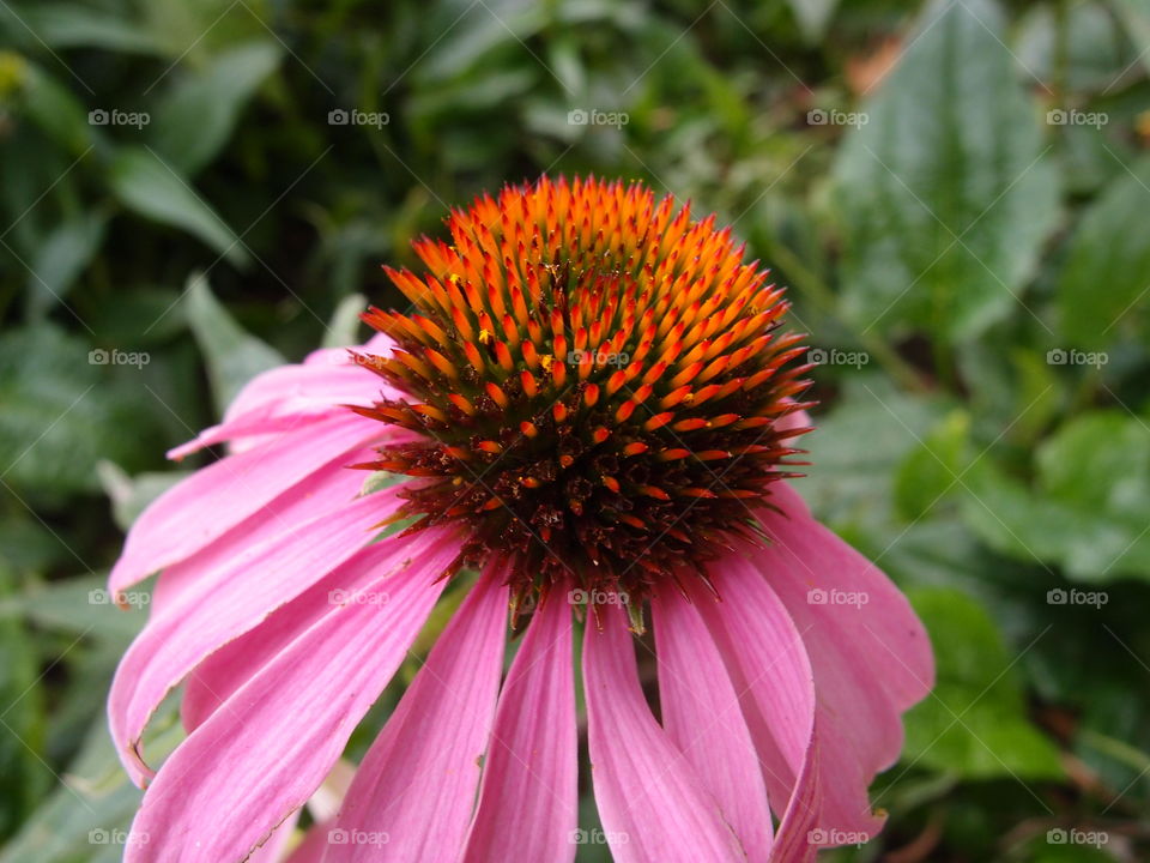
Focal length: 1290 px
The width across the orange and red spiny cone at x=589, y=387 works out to 1.4 in.
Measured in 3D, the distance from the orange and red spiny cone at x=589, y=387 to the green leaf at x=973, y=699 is 3.1 in.
